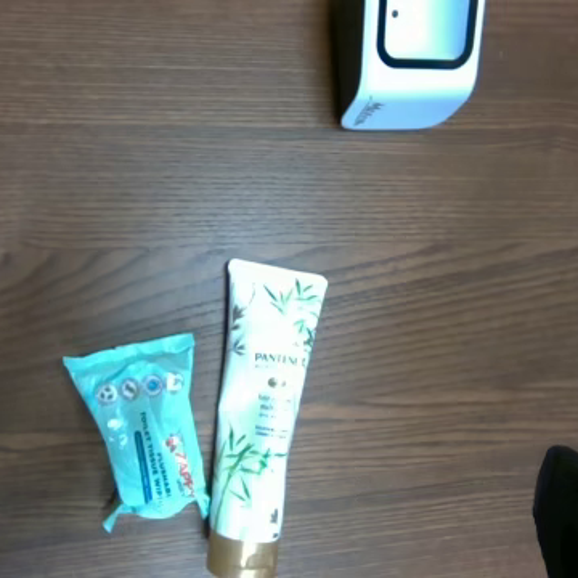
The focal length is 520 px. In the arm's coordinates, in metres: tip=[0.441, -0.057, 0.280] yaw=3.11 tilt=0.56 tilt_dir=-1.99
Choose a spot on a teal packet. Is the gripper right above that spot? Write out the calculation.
Teal packet: pixel (132, 378)
Spot straight below the gripper: (163, 362)
Offset right in the image ≈ -0.021 m
Offset up in the image ≈ -0.011 m
Image right, in the arm's axes = (cos(yaw), sin(yaw)) = (cos(3.11), sin(3.11)) = (-1.000, 0.032)
Image up, in the arm's axes = (-sin(yaw), cos(yaw)) = (-0.032, -1.000)
Move = offset right × image right + offset up × image up = -0.021 × (-1.000, 0.032) + (-0.011) × (-0.032, -1.000) = (0.021, 0.010) m
New position = tip + move = (0.441, -0.057) + (0.021, 0.010) = (0.462, -0.047) m
Length of the move = √(0.021² + 0.010²) = 0.023 m
Lined up (within 0.02 m)? 0.023 ≥ 0.02, so no
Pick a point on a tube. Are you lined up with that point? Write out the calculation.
Tube: pixel (275, 294)
Spot straight below the gripper: (163, 362)
Offset right in the image ≈ 0.078 m
Offset up in the image ≈ 0.047 m
Image right, in the arm's axes = (cos(yaw), sin(yaw)) = (cos(3.11), sin(3.11)) = (-1.000, 0.032)
Image up, in the arm's axes = (-sin(yaw), cos(yaw)) = (-0.032, -1.000)
Move = offset right × image right + offset up × image up = 0.078 × (-1.000, 0.032) + 0.047 × (-0.032, -1.000) = (-0.080, -0.045) m
New position = tip + move = (0.441, -0.057) + (-0.080, -0.045) = (0.361, -0.102) m
Length of the move = √((-0.080)² + (-0.045)²) = 0.092 m
Lined up (within 0.02 m)? 0.092 ≥ 0.02, so no
